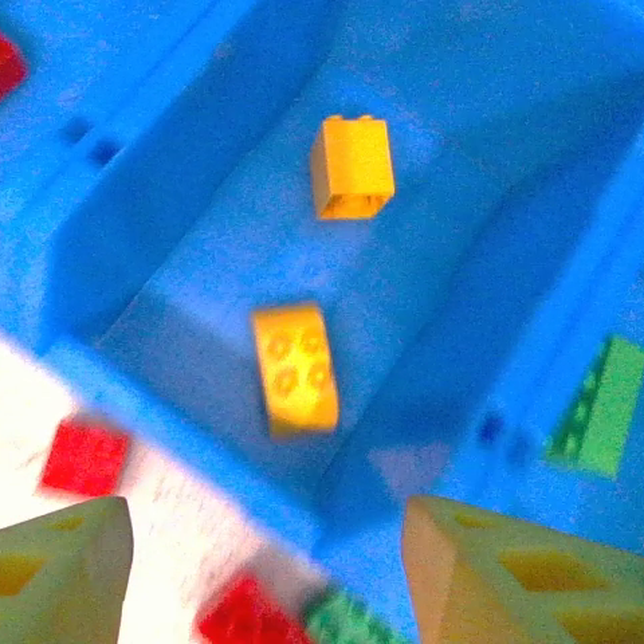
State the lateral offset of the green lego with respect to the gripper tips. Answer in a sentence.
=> Measured left/right from the fingertips, the green lego sits 15.3cm right.
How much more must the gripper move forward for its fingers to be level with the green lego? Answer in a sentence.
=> The fingertips would draw level with the green lego after a forward move of 13.2cm.
